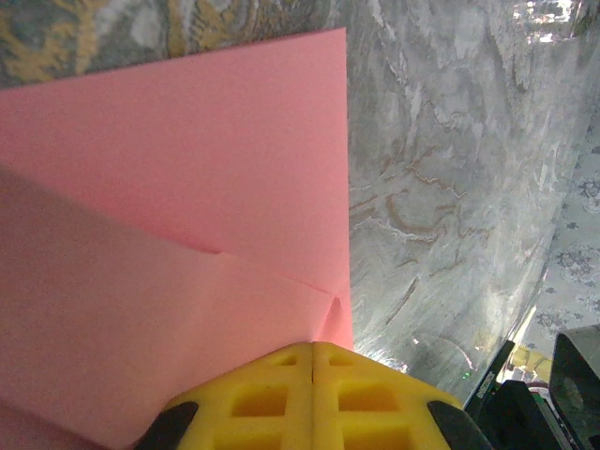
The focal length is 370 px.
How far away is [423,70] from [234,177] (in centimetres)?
6.7

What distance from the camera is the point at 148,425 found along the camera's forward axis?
0.206ft

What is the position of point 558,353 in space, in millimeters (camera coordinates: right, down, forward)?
(87, 44, 125)

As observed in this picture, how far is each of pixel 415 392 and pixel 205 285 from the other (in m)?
0.04

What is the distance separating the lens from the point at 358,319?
0.11 metres

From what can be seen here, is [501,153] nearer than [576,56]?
Yes

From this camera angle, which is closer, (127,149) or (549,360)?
(127,149)

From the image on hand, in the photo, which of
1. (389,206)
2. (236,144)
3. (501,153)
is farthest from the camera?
(501,153)

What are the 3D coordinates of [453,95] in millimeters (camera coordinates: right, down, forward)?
(48, -43, 119)

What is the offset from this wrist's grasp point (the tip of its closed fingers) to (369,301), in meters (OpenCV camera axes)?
(0.019, -0.011, 0.023)

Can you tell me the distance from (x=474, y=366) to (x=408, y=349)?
199mm

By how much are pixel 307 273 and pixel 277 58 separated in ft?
0.15

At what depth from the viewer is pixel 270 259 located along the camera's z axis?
0.07 meters

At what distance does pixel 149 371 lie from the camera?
6.0 cm

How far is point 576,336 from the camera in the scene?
115 mm

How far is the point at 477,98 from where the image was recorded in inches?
5.37

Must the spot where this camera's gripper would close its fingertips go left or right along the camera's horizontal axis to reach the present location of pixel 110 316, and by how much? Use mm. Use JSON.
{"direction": "left", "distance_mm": 30}

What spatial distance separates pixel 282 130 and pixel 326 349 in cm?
5.0

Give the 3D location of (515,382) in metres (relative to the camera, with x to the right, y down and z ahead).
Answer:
(0.095, 0.071, 0.164)

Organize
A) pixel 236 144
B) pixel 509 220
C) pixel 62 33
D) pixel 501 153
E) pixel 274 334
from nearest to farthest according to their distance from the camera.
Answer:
pixel 62 33 < pixel 236 144 < pixel 274 334 < pixel 501 153 < pixel 509 220

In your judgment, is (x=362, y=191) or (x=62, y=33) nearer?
(x=62, y=33)

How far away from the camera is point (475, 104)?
5.38 inches

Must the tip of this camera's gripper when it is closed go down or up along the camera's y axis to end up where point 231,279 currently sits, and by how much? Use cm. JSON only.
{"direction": "up", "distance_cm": 2.5}

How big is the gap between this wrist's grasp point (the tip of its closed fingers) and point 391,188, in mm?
52

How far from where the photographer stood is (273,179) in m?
0.07

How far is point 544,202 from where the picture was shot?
1.151ft

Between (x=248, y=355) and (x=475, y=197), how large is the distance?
13.8 centimetres
